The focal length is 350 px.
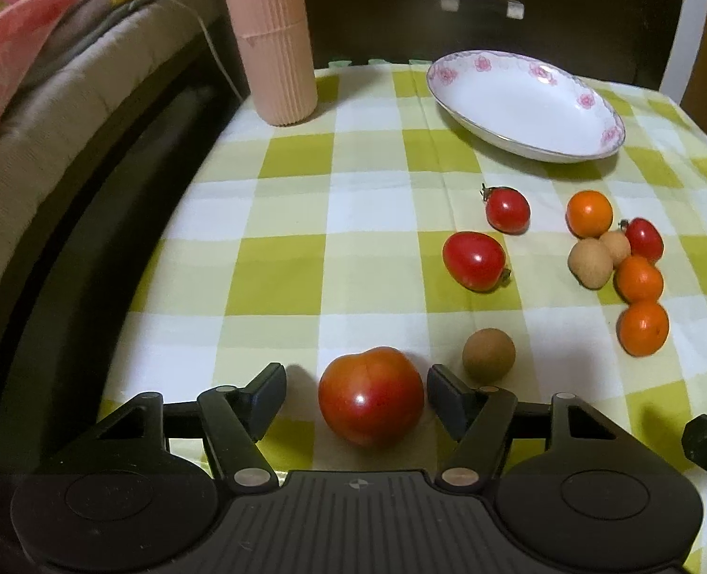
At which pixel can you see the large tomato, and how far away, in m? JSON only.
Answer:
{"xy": [371, 396], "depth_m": 0.125}

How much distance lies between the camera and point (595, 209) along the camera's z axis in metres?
0.186

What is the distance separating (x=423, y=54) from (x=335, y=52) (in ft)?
0.337

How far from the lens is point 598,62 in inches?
11.43

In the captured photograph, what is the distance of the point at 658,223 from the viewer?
203 millimetres

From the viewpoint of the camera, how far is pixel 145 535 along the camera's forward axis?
0.127 feet

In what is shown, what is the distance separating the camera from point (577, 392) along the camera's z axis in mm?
152

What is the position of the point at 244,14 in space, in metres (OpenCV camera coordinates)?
(-0.081, -0.201, 0.193)

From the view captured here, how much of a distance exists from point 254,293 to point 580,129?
0.313 m

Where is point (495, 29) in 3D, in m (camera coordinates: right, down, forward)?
(0.158, -0.292, 0.295)

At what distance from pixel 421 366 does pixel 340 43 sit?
36.5 cm

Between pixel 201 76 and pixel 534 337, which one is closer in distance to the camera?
pixel 534 337

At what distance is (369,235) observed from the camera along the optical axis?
0.215 meters

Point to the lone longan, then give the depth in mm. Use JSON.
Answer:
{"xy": [489, 355], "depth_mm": 151}

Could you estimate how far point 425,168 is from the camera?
24.7cm

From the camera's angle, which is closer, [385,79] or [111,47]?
[111,47]

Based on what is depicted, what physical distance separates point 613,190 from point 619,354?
14.8 centimetres

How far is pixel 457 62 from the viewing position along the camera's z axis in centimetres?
28.7

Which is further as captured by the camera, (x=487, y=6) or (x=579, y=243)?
(x=487, y=6)
